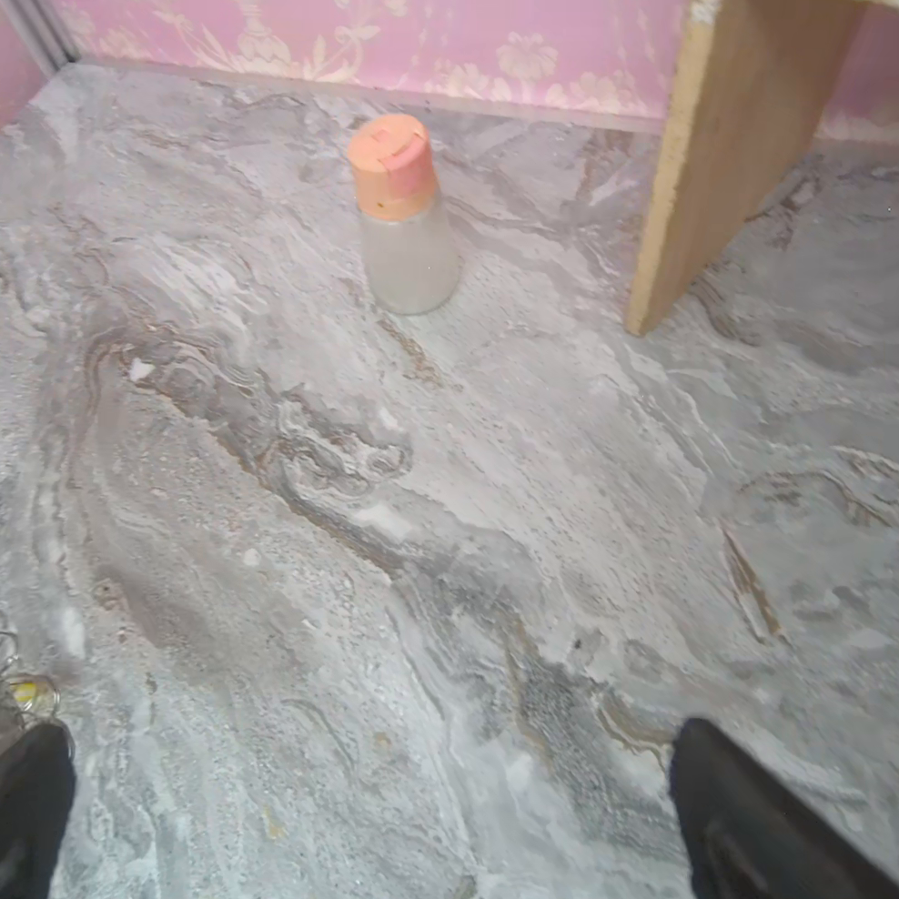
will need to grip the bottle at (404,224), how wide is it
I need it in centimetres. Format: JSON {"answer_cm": 5.2}
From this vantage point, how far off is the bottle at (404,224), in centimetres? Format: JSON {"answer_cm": 37.0}
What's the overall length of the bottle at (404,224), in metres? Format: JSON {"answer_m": 0.119}
